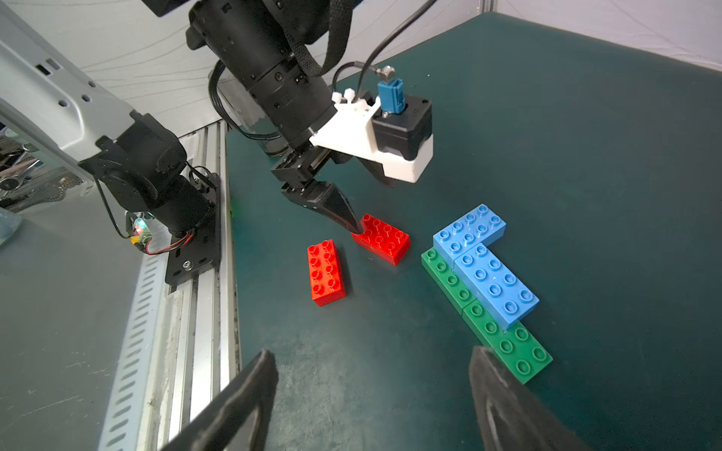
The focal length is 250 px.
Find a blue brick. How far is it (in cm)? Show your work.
Position in the image: (505, 296)
Edges: (477, 298), (510, 271)
Size in pixels = sqrt((510 - 477)^2 + (298 - 271)^2) = 43 px
Physical size ≈ 3.6 cm
Depth = focal length * physical size / size in pixels = 250 * 3.6 / 43 = 20.9 cm
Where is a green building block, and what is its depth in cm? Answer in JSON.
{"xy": [442, 274], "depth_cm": 25.7}
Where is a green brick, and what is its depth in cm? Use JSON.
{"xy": [520, 351], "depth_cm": 21.0}
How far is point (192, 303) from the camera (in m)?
0.320
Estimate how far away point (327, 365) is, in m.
0.245
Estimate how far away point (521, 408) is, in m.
0.066
